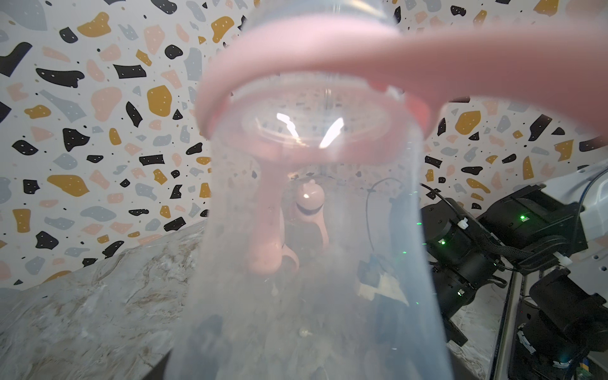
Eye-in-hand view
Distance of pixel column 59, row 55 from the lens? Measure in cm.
38
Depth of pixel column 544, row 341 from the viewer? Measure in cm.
37
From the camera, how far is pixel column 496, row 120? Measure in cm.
58
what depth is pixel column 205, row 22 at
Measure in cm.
51
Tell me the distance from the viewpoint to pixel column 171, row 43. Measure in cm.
48
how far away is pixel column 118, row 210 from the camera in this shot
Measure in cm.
52
